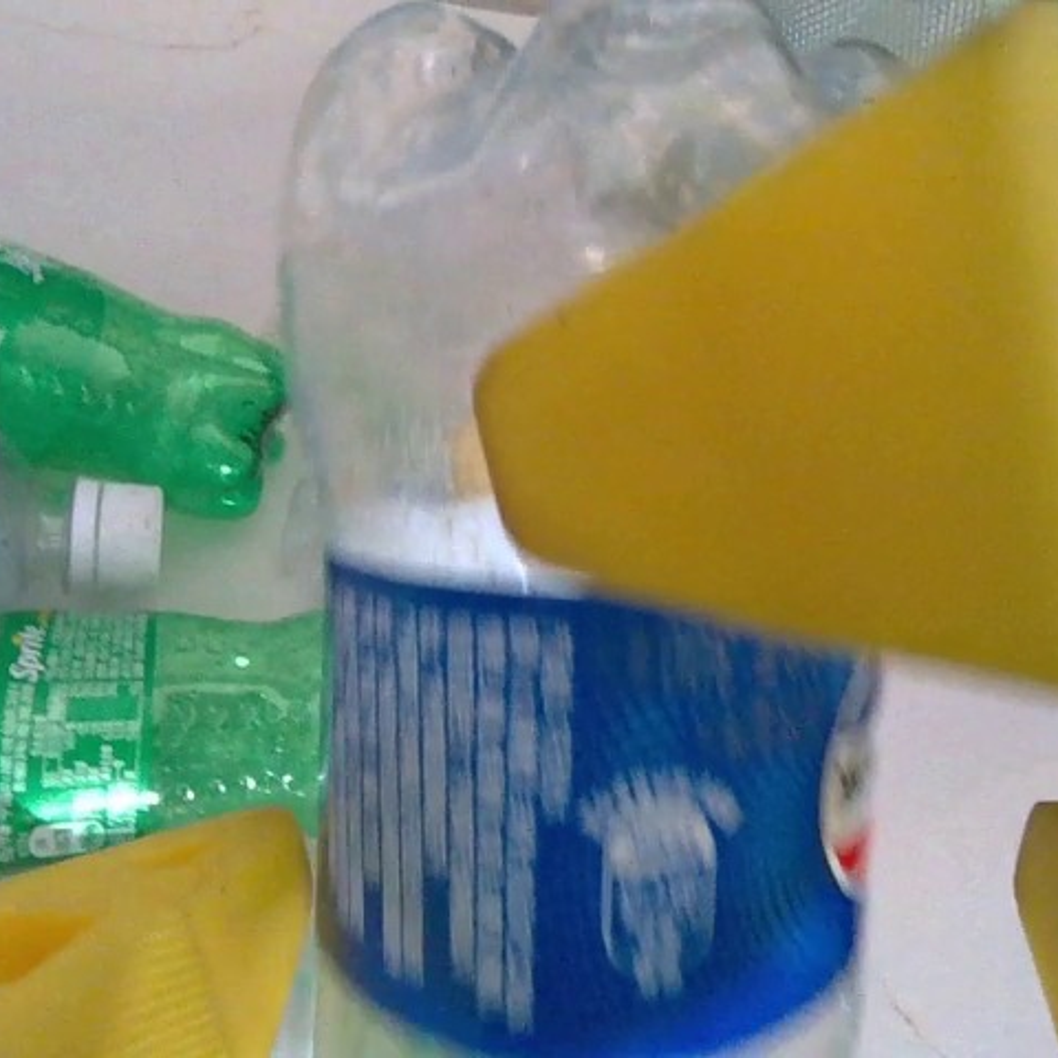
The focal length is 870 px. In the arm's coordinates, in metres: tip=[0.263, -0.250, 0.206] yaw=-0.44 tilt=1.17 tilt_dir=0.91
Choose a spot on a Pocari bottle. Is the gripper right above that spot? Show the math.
Pocari bottle: at (31, 538)
Where the gripper would land: (661, 850)
Gap right in the picture ≈ -0.107 m
Gap up in the picture ≈ 0.102 m
Picture right, in the arm's axes = (cos(yaw), sin(yaw)) = (cos(-0.44), sin(-0.44)) = (0.905, -0.426)
Picture up, in the arm's axes = (-sin(yaw), cos(yaw)) = (0.426, 0.905)
Move = gap right × picture right + gap up × picture up = -0.107 × (0.905, -0.426) + 0.102 × (0.426, 0.905) = (-0.053, 0.138) m
New position = tip + move = (0.263, -0.250) + (-0.053, 0.138) = (0.210, -0.112) m
Length of the move = √((-0.053)² + 0.138²) = 0.148 m
Lined up (within 0.02 m)? 0.148 ≥ 0.02, so no
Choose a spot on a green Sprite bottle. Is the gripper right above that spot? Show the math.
Green Sprite bottle: at (113, 386)
Where the gripper would land: (661, 850)
Gap right in the picture ≈ -0.105 m
Gap up in the picture ≈ 0.150 m
Picture right, in the arm's axes = (cos(yaw), sin(yaw)) = (cos(-0.44), sin(-0.44)) = (0.905, -0.426)
Picture up, in the arm's axes = (-sin(yaw), cos(yaw)) = (0.426, 0.905)
Move = gap right × picture right + gap up × picture up = -0.105 × (0.905, -0.426) + 0.150 × (0.426, 0.905) = (-0.031, 0.180) m
New position = tip + move = (0.263, -0.250) + (-0.031, 0.180) = (0.232, -0.070) m
Length of the move = √((-0.031)² + 0.180²) = 0.183 m
Lined up (within 0.02 m)? 0.183 ≥ 0.02, so no
